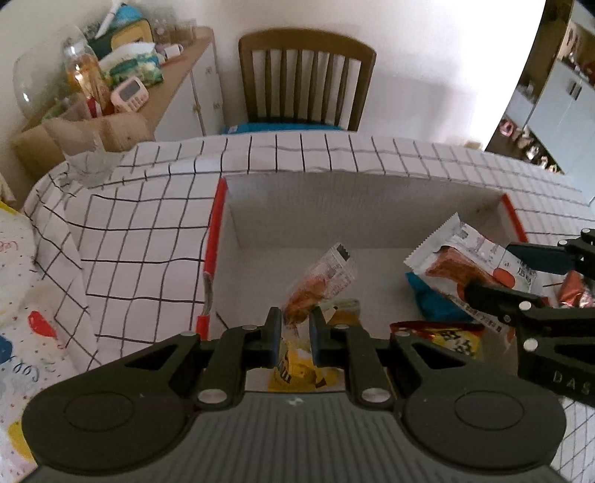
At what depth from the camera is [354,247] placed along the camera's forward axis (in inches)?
11.50

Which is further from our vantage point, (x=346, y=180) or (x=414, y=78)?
(x=414, y=78)

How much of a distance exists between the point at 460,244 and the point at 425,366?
11.6cm

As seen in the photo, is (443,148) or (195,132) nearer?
(443,148)

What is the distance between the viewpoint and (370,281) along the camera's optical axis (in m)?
0.277

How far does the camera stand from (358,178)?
0.216m

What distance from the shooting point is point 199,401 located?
0.185 ft

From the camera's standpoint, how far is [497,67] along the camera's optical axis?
2.389 ft

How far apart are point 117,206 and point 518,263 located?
1.415 ft

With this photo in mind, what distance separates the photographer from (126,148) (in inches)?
14.92

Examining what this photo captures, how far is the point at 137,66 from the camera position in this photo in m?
0.411

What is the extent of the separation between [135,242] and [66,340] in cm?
14.8

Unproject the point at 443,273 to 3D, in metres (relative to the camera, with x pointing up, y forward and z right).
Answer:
(-0.015, 0.148, 0.088)

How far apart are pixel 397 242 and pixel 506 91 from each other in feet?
3.947

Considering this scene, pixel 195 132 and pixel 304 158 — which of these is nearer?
pixel 304 158

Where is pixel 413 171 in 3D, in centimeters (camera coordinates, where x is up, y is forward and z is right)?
(11.0, 36.7, 17.2)

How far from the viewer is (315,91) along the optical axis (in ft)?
2.836

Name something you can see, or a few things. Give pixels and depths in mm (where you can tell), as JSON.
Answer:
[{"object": "red-yellow packet", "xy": [446, 338], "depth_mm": 188}, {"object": "cluttered sideboard", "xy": [123, 74], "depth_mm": 404}, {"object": "wooden chair", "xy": [305, 78], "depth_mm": 835}, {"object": "checked cloth", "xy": [149, 223], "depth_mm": 308}, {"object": "blue packet", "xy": [428, 297], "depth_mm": 243}, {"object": "spotted bag", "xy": [22, 316]}]
